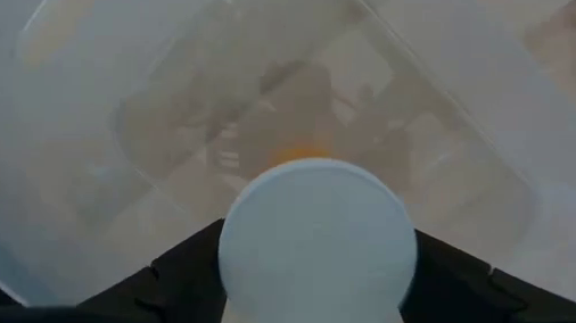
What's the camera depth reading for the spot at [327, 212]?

About 7.9 cm

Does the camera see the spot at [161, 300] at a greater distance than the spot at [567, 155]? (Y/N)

N

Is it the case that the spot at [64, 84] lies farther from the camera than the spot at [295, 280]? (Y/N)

Y

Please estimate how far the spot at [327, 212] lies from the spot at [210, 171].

About 10.7 cm

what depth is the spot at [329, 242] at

About 8.0 cm

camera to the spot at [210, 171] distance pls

About 17.5 cm

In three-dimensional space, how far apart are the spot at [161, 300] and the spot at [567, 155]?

About 19.3 cm

